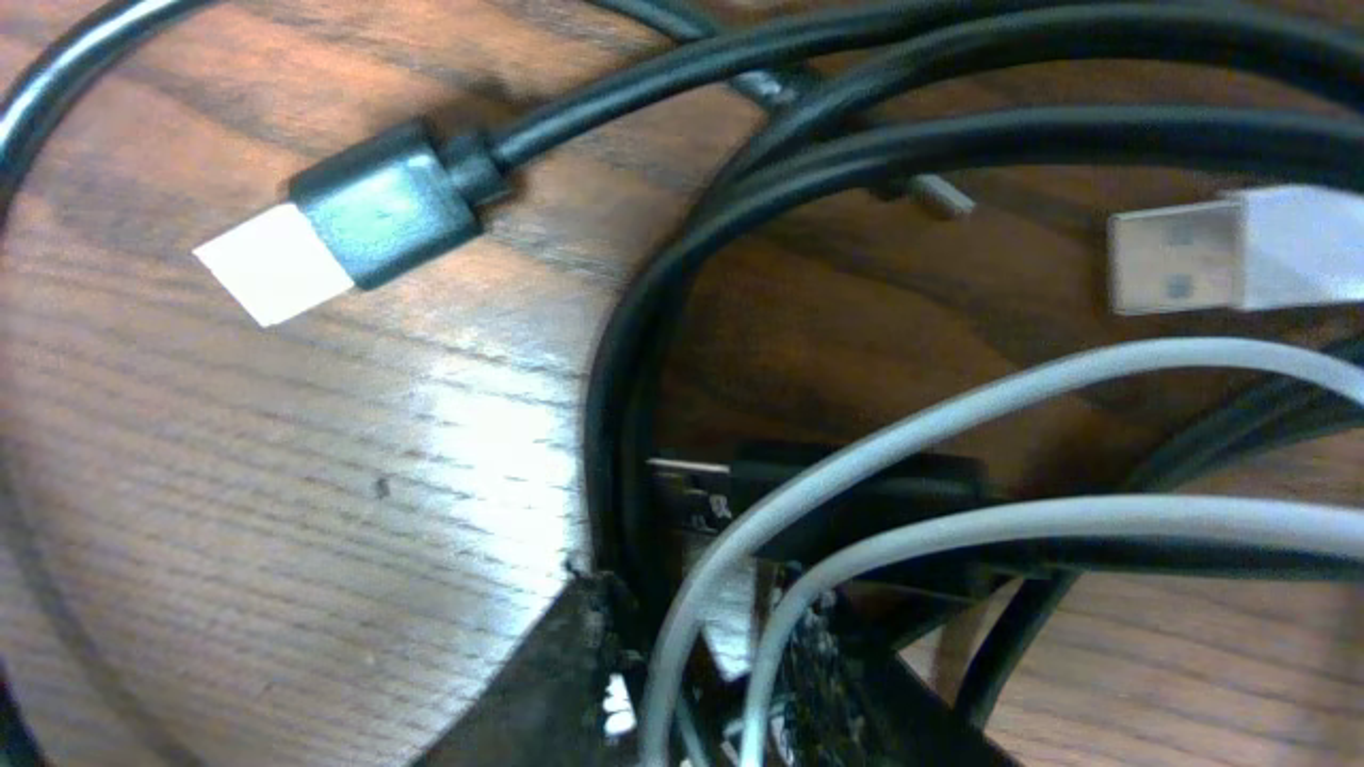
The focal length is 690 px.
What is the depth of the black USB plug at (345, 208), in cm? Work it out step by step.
Actual size ~ 1.6 cm
Edge pixels: (322, 161), (382, 281)
Size in the image = sqrt((382 - 322)**2 + (281 - 161)**2) = 134 px
Distance from the camera = focal length * actual size / size in the image = 690 * 1.6 / 134 = 8.2 cm
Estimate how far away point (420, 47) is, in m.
0.086
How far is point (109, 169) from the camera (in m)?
0.093
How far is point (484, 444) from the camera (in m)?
0.097
